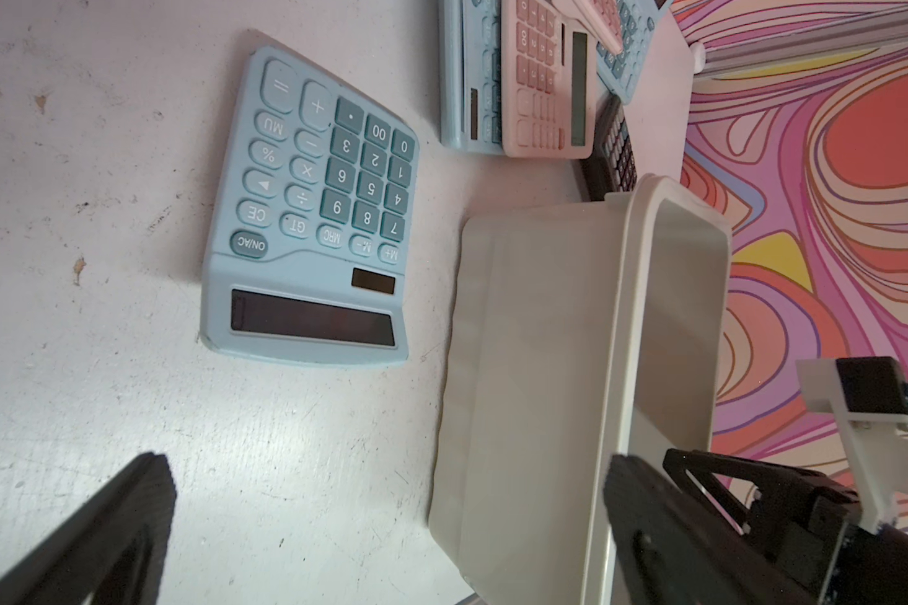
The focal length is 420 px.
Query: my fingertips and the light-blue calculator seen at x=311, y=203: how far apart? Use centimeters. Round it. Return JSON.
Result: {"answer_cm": 15}
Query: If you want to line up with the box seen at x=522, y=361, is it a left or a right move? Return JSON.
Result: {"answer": "right"}
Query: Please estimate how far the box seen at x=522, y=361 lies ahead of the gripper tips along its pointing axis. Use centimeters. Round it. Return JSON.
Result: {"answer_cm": 14}
